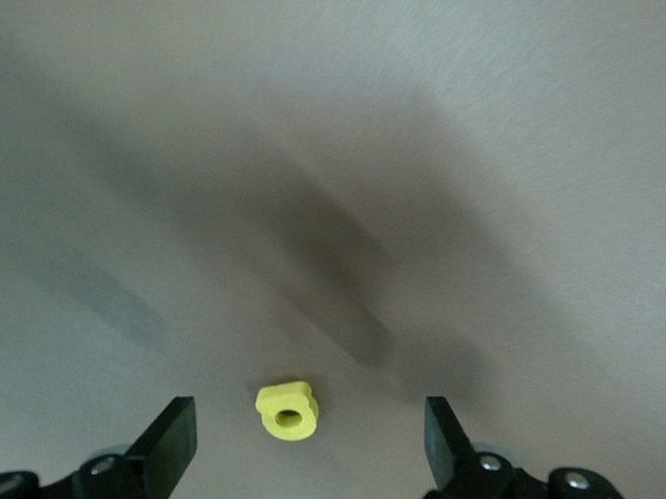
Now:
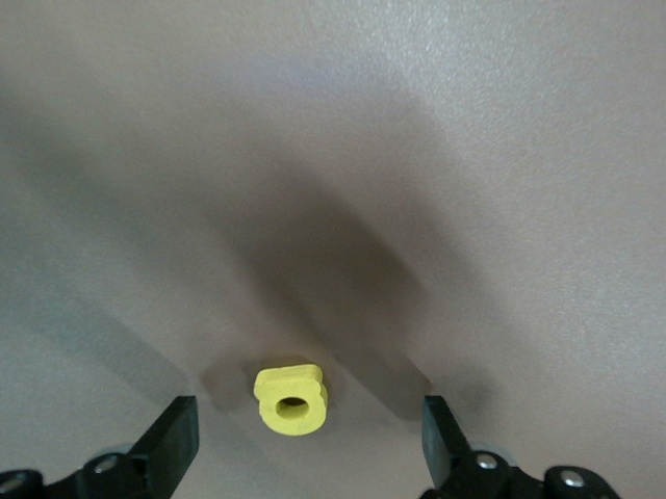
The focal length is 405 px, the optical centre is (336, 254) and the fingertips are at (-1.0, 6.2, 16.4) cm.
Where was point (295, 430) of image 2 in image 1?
[292, 436]
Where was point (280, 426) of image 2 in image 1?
[279, 433]
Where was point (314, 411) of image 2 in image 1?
[306, 420]
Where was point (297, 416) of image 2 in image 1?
[293, 424]
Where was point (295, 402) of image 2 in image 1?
[291, 413]
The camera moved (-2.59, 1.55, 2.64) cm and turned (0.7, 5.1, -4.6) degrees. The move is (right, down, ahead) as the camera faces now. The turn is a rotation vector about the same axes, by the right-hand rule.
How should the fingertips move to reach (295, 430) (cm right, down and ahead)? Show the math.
Match in image 1: (292, 436)
Lens distortion: small
With the camera's turn undone = (292, 436) rotated by (-0.7, -5.1, 4.6) degrees = (240, 439)
Disparity in x = 240 - 295 = -55 px
Pixels from centre = 240 - 336 = -96 px
Depth = (focal length * move right - pixels from centre * move ahead) / disparity = (405 * (-2.59) - (-96) * 2.64) / (-55) = (-1048.95 - (-253.44)) / (-55) = -795.51 / (-55) = 14.5 cm
Right of the camera = (x - centre x) * depth / focal length = (295 - 336) * 14.5 / 405 = -1.5 cm
Down from the camera = (y - centre y) * depth / focal length = (430 - 254) * 14.5 / 405 = 6.3 cm
Offset = (right, down, depth) - fingertips = (-1.5, 6.3, 14.5) - (-1.0, 6.2, 16.4) = (-0.5, 0.1, -1.9) cm
Is that point where the fingertips would close? yes
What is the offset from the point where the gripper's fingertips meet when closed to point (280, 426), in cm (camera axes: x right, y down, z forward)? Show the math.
Match in image 1: (279, 433)
Lens distortion: small
With the camera's turn undone = (279, 433) rotated by (-0.7, -5.1, 4.6) degrees = (226, 436)
Disparity in x = 226 - 280 = -54 px
Pixels from centre = 226 - 336 = -110 px
Depth = (focal length * move right - pixels from centre * move ahead) / disparity = (405 * (-2.59) - (-110) * 2.64) / (-54) = (-1048.95 - (-290.4)) / (-54) = -758.55 / (-54) = 14.0 cm
Right of the camera = (x - centre x) * depth / focal length = (280 - 336) * 14.0 / 405 = -1.9 cm
Down from the camera = (y - centre y) * depth / focal length = (426 - 254) * 14.0 / 405 = 5.9 cm
Offset = (right, down, depth) - fingertips = (-1.9, 5.9, 14.0) - (-1.0, 6.2, 16.4) = (-0.9, -0.3, -2.4) cm
Is that point where the fingertips would close? yes
